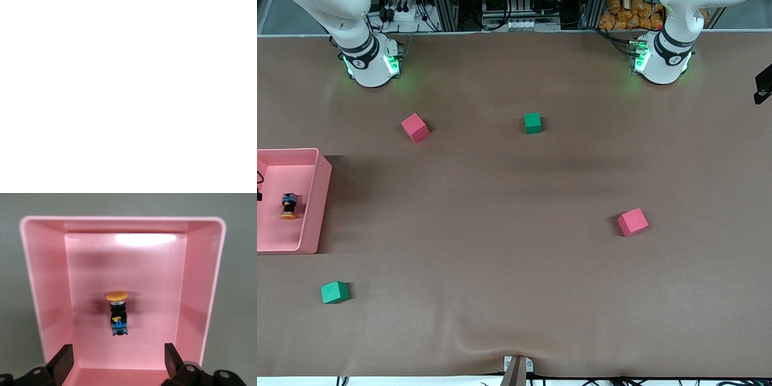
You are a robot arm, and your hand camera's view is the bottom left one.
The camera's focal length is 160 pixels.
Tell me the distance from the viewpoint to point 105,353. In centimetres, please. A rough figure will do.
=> 35 centimetres
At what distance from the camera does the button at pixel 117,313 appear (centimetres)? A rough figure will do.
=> 29 centimetres
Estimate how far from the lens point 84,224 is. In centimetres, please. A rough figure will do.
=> 21 centimetres
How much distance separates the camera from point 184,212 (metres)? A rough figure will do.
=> 0.26 metres
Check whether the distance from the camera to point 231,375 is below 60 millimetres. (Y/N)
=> N
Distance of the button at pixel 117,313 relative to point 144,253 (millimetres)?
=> 121 millimetres
